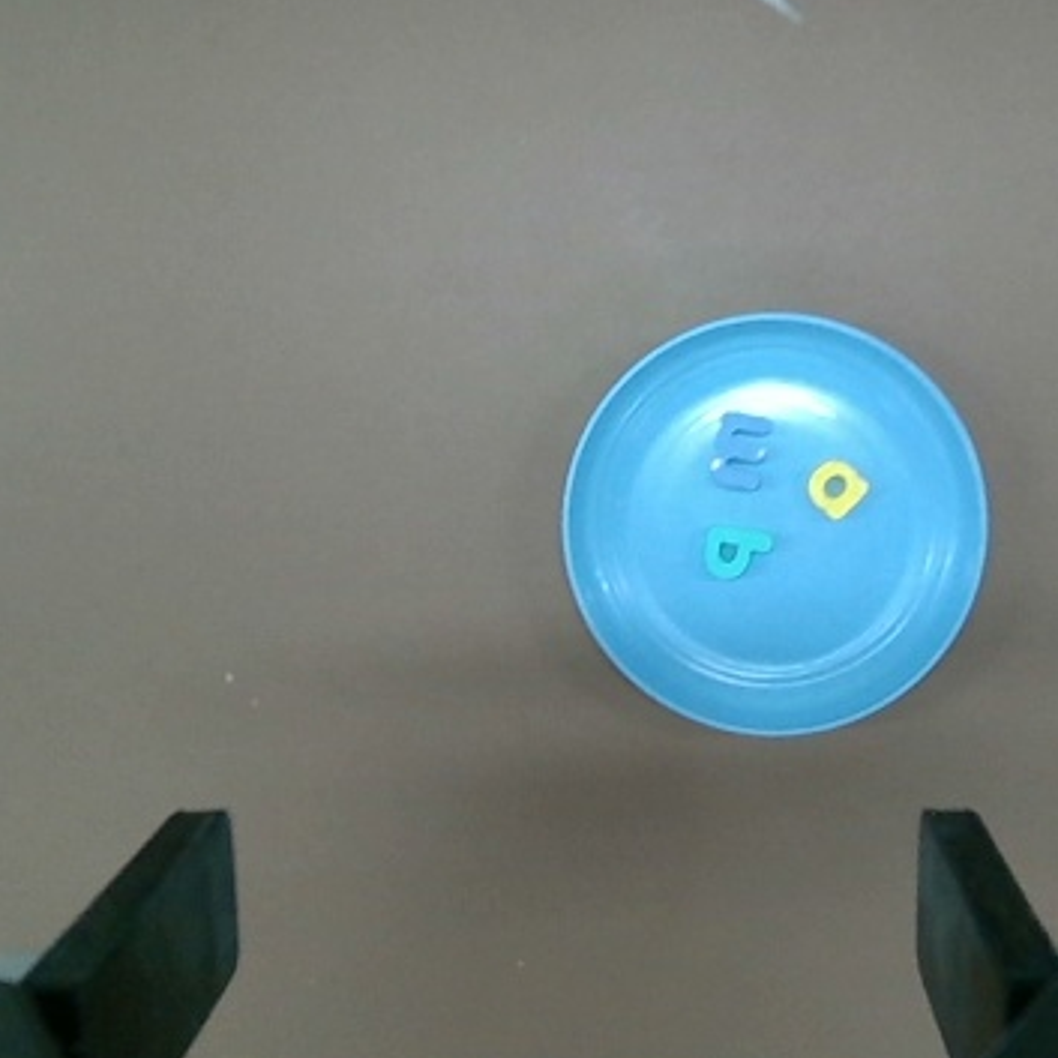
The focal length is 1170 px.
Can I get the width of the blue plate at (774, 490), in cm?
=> 19.8 cm
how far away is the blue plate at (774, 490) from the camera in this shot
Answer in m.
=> 0.560 m
